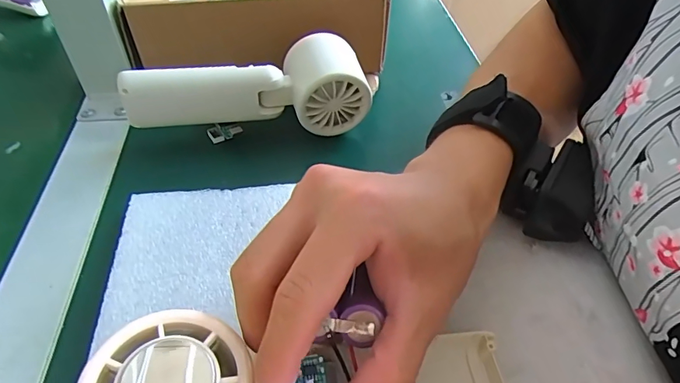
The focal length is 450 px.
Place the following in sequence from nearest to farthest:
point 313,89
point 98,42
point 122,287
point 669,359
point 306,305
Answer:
point 306,305, point 669,359, point 122,287, point 313,89, point 98,42

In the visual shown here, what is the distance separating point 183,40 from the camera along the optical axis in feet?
1.16

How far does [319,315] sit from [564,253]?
0.559 feet

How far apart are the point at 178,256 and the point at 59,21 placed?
0.21m

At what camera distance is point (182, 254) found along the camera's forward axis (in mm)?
247

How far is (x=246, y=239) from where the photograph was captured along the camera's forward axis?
256 millimetres

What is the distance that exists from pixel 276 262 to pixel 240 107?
183 millimetres

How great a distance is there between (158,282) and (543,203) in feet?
0.68

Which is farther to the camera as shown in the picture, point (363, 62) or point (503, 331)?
point (363, 62)

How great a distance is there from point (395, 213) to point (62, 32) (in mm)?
302

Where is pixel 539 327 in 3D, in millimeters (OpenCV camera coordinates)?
(98, 67, 219)

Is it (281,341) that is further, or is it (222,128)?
(222,128)

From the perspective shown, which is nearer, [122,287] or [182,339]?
[182,339]

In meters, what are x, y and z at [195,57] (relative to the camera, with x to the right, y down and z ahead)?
(-0.121, -0.112, 0.372)

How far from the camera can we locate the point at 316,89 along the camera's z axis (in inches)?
11.71

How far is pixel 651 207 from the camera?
0.623 ft

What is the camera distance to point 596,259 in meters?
0.24

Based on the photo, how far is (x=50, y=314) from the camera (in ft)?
0.76

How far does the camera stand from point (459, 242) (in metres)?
0.18

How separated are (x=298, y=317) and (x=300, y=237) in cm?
3.1

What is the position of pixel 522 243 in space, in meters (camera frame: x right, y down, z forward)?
(0.105, 0.030, 0.257)

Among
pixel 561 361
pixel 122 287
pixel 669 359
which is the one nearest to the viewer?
pixel 669 359

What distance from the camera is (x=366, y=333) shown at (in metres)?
0.17
